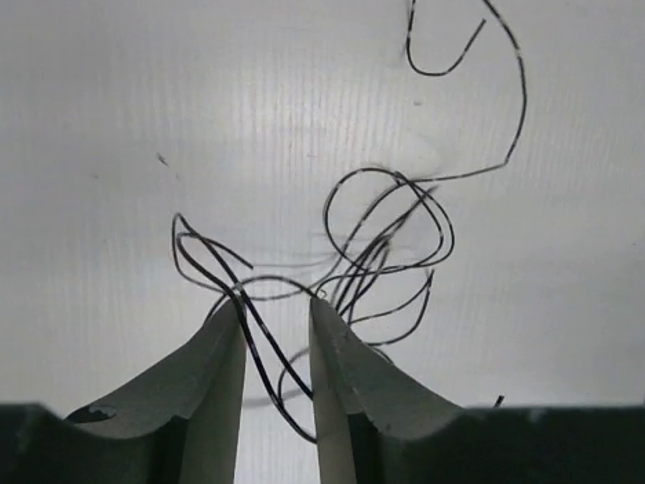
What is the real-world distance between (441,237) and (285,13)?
0.492 ft

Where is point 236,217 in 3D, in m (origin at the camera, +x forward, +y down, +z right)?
(0.285, -0.013, -0.048)

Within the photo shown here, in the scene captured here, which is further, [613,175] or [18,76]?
[613,175]

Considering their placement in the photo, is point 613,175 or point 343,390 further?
point 613,175

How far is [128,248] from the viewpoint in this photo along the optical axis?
275 millimetres

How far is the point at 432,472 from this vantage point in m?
0.046

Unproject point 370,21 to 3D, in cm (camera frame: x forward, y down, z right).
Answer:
(27.4, -10.9, 2.2)

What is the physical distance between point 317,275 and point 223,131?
0.310 ft

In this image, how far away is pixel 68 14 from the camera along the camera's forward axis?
0.778 feet

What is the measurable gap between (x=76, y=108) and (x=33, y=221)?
6.0cm

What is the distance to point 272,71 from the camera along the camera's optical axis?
10.57 inches

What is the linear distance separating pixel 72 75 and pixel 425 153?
0.184 m

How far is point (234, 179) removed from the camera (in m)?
0.279

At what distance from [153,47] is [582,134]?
0.242 meters

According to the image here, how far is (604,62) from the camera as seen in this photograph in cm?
31.7

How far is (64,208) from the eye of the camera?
0.855 feet

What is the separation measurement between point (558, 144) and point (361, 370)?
10.80 inches

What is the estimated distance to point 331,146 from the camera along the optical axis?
28.8 centimetres

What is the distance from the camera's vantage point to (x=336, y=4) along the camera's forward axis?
26.8 centimetres

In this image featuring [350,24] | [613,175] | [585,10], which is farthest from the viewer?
[613,175]

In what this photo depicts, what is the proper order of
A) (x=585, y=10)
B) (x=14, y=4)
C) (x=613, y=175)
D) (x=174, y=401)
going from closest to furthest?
(x=174, y=401), (x=14, y=4), (x=585, y=10), (x=613, y=175)

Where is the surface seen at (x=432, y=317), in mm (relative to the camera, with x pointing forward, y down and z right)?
(338, 46, 64)

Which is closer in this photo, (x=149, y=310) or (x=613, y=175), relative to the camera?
(x=149, y=310)
